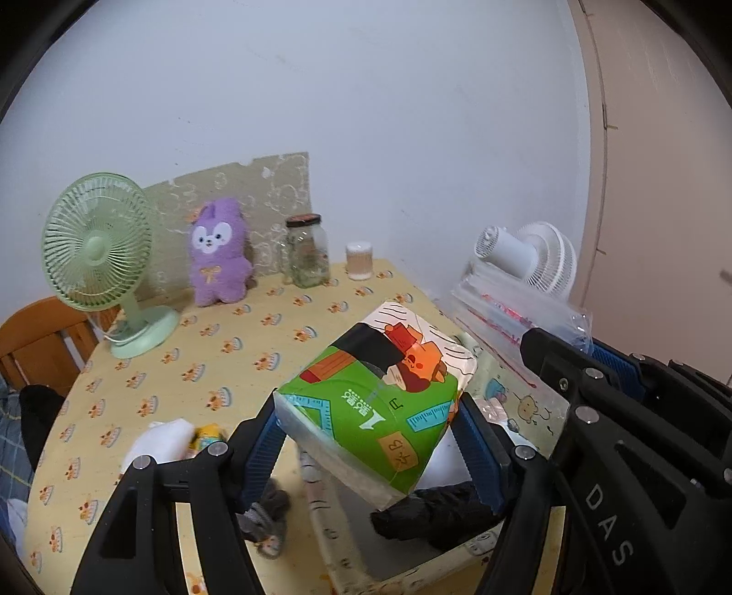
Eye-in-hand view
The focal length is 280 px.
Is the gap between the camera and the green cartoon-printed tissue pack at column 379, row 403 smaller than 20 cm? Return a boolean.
true
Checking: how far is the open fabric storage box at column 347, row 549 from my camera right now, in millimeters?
about 98 mm
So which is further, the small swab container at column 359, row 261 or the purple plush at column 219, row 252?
the small swab container
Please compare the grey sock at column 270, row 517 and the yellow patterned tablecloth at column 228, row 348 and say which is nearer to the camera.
the grey sock
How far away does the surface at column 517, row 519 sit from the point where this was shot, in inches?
about 1.7 in
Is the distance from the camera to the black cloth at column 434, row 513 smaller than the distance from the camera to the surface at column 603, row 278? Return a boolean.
true
